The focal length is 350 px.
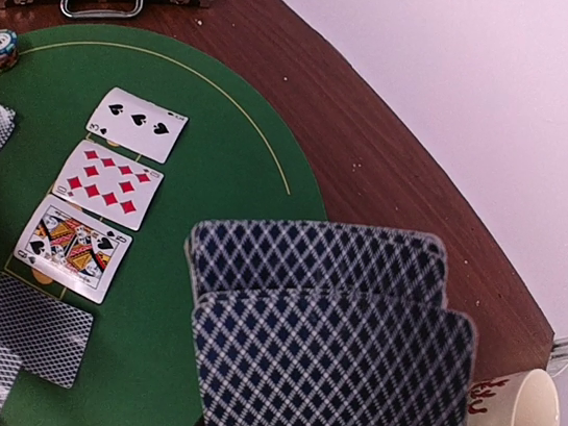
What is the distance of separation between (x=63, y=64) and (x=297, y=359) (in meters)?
0.38

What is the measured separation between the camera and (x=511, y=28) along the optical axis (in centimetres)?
32.6

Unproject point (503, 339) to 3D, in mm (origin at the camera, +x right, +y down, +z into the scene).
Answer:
(309, 178, 411)

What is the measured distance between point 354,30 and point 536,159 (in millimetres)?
319

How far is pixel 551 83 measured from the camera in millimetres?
326

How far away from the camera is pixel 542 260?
449 mm

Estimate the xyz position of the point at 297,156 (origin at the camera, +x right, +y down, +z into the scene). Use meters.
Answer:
(0.014, -0.060, 0.377)

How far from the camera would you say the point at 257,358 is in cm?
6.2

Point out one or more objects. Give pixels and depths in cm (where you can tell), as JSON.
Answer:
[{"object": "beige mug", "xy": [514, 425]}, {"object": "fanned deck", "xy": [326, 353], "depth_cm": 6.2}]

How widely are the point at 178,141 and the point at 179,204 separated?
6.7 cm

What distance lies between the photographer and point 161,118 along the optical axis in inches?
12.62

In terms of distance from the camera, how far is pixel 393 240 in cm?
6.7

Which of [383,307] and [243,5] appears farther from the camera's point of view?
[243,5]

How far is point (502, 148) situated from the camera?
417 mm

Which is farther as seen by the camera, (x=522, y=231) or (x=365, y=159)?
(x=522, y=231)

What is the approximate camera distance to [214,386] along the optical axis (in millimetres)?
62

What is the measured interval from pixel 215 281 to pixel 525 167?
489 millimetres

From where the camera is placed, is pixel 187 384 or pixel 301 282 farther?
pixel 187 384
